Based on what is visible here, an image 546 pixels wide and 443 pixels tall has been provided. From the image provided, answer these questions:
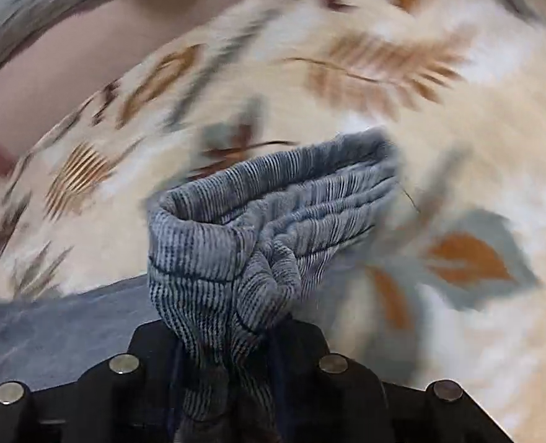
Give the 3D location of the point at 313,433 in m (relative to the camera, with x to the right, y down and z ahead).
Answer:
(0.009, 0.043, 0.068)

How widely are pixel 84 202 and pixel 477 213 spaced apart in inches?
15.41

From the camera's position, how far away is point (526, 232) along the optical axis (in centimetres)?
17.5

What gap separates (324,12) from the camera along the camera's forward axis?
406mm

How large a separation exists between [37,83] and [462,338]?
73.2cm

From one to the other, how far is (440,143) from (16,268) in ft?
1.544

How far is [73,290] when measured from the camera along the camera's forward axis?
0.325 meters

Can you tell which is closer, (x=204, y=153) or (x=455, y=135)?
(x=455, y=135)

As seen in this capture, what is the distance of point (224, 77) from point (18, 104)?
46.2 cm

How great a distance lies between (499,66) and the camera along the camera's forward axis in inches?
9.70

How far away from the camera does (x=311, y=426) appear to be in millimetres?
68

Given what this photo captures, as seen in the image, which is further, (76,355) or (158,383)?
(76,355)

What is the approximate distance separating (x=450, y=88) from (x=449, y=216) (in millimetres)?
116

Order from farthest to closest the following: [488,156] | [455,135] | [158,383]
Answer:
[455,135] → [488,156] → [158,383]

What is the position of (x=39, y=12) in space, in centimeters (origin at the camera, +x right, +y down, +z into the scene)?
(-39.0, -35.7, 48.7)

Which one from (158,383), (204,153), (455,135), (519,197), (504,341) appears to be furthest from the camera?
(204,153)

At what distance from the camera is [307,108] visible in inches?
12.58

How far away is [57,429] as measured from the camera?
0.060 meters

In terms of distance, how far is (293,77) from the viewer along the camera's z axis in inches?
13.83

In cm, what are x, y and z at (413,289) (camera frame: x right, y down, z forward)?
(7.5, 3.7, 19.2)

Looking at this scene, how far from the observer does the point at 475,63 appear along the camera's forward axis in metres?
0.260

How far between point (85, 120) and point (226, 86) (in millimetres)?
304

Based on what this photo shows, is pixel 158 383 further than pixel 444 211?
No
